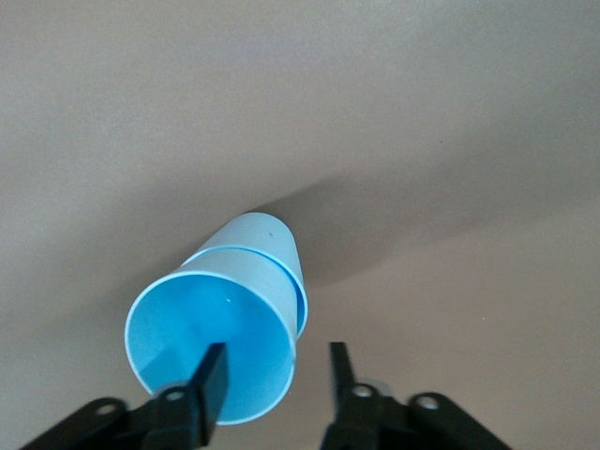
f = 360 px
- relative position of the outer cup at pixel (267, 239) wrt fingertips in gripper coords
I need it in inches. Round it.
- left 0 inches, then up 2 inches, then forward 2 inches
